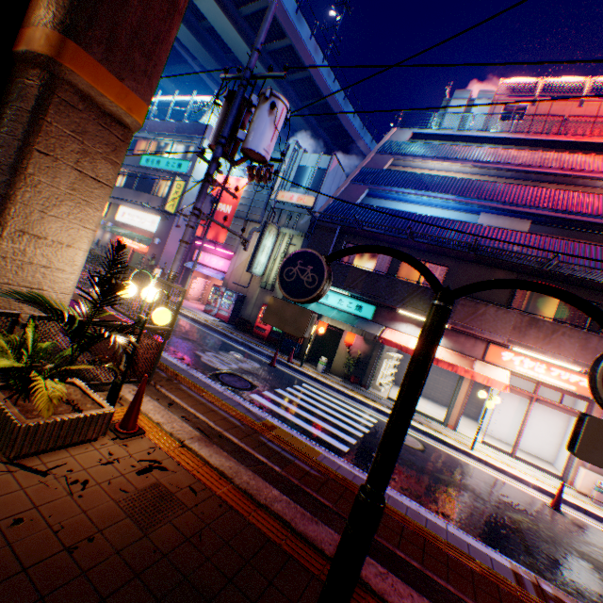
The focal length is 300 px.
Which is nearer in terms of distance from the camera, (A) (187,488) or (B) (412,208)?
(A) (187,488)

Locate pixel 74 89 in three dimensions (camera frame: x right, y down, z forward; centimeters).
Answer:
(-327, -305, 435)

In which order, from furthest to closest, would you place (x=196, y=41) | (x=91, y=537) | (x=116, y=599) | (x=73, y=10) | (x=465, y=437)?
(x=196, y=41) > (x=465, y=437) > (x=73, y=10) > (x=91, y=537) > (x=116, y=599)

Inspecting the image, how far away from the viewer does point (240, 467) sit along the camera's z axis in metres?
4.49

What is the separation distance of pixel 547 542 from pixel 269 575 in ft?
24.0

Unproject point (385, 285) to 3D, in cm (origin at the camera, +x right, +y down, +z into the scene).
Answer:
(383, -75, 1370)

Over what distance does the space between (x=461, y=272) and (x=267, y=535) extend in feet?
43.8

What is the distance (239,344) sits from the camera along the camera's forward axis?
15461 millimetres

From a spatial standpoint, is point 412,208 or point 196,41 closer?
point 412,208

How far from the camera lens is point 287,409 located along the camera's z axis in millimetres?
8898

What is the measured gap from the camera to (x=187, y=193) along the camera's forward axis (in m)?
22.1

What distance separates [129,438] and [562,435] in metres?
17.5

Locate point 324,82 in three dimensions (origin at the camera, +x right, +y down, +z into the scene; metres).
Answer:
(2.43, -23.03, 31.70)

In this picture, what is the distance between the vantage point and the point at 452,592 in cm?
395

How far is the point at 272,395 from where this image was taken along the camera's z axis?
31.7 ft

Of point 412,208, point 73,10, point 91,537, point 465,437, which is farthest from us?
point 412,208

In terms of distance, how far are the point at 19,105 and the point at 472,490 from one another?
11993 mm

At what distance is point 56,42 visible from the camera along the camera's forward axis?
4020 millimetres

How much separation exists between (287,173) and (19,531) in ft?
69.0

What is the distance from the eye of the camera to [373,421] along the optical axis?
35.5ft

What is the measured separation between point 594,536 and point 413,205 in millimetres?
14667

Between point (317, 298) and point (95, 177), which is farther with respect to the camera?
point (95, 177)

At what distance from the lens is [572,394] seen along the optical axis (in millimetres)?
11633
